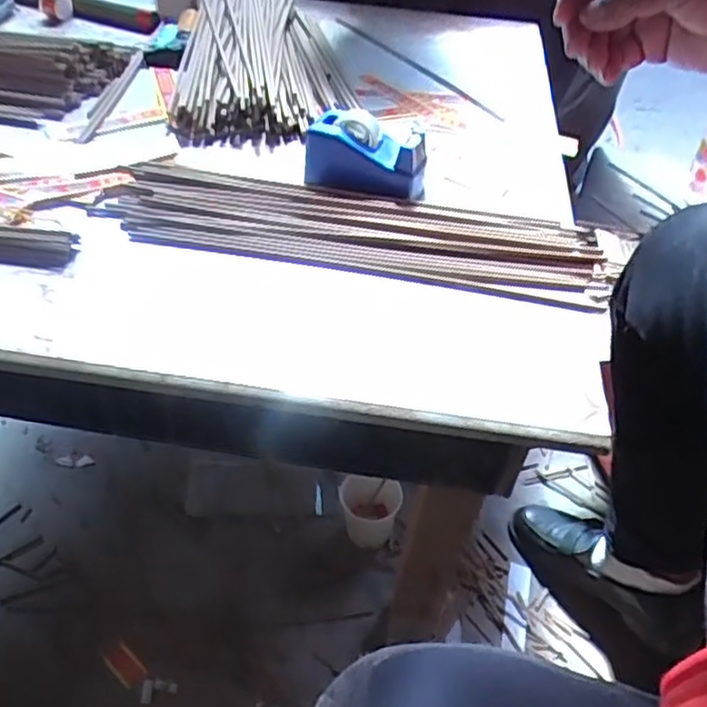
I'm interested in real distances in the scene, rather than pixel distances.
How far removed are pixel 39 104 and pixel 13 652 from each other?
555mm

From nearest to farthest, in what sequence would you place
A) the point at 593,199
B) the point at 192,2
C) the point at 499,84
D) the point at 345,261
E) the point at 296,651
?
the point at 345,261, the point at 296,651, the point at 192,2, the point at 499,84, the point at 593,199

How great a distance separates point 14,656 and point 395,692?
57.3 cm

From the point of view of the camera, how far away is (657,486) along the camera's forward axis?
0.667 meters

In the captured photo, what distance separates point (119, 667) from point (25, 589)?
0.520ft

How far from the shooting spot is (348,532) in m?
0.838

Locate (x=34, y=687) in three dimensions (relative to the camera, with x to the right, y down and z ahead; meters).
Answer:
(-0.312, 0.326, 0.681)

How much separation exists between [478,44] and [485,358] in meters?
0.551

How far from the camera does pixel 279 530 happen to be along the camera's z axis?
2.826 ft

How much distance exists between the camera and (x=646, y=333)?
23.03 inches

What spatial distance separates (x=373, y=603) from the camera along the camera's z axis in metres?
0.792

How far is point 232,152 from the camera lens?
664mm

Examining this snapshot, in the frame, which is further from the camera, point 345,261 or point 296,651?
point 296,651

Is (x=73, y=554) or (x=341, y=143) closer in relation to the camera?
(x=341, y=143)

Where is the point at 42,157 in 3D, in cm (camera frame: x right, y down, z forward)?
(-29.1, -18.3, 65.3)

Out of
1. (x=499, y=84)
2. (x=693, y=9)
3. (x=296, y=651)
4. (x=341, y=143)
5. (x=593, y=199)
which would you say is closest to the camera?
(x=693, y=9)

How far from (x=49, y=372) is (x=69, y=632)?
0.415 m

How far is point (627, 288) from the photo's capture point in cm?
60.9

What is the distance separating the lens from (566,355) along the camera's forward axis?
716mm

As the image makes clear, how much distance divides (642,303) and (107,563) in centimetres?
62.4

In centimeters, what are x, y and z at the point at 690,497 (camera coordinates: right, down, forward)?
(33.0, 14.1, 68.3)

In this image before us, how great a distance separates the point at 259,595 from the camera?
30.73 inches
